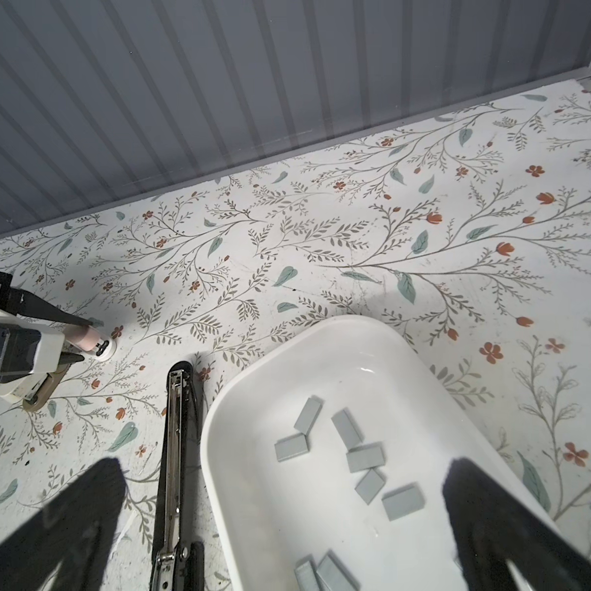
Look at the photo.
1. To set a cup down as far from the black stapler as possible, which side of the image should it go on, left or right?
right
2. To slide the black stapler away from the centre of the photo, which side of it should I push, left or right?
right
